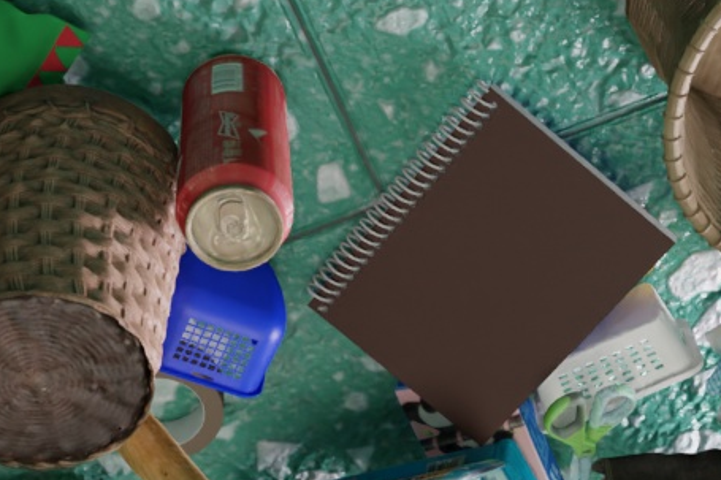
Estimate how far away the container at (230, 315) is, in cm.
97.3
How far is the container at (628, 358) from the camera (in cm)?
106.4
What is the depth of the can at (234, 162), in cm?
87.7
